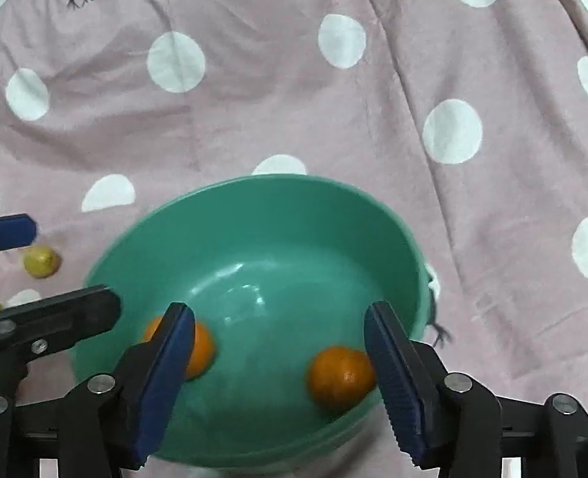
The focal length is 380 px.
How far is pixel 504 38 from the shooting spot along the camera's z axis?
1.049 feet

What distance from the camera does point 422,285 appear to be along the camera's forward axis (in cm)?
18.0

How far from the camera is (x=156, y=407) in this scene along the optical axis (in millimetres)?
78

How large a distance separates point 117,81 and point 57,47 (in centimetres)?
9.5

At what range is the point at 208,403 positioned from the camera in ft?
0.759

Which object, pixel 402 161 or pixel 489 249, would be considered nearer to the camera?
pixel 489 249

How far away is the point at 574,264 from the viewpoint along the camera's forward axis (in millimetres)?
257

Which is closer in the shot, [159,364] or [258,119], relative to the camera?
[159,364]

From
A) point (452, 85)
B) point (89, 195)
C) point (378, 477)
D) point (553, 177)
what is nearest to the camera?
point (378, 477)

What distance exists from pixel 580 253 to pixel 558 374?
115mm

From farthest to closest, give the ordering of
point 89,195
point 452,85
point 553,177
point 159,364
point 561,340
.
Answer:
point 89,195, point 452,85, point 553,177, point 561,340, point 159,364

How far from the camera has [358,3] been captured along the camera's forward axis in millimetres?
397

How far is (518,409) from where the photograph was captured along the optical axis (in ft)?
0.233

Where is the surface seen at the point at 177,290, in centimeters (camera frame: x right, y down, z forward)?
(-9.1, 4.1, 28.8)

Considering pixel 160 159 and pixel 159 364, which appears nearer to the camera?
pixel 159 364

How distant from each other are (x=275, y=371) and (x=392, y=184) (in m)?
0.229

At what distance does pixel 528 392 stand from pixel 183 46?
458 mm

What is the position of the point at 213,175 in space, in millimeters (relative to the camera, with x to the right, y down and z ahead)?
(-94, -74, 435)

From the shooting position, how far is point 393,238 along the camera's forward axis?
0.225 m

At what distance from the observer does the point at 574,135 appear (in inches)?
11.26

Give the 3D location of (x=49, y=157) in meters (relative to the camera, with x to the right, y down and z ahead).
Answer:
(-0.315, -0.100, 0.410)

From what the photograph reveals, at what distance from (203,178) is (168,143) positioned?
0.060 m

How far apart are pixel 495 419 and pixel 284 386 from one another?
0.185 m
